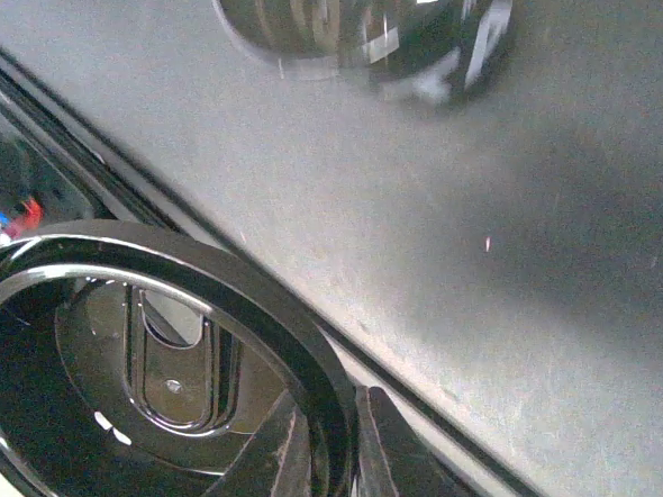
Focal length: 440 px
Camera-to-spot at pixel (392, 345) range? 20.5 centimetres.
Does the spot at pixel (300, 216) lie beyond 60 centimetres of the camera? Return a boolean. False
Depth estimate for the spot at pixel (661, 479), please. 15.6 centimetres.
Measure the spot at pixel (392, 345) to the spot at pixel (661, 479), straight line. 10.8 centimetres.
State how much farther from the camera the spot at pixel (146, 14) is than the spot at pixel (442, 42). 9.7 centimetres.
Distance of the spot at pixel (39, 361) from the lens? 11.2 centimetres.
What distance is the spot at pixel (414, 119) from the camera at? 20.0 centimetres.
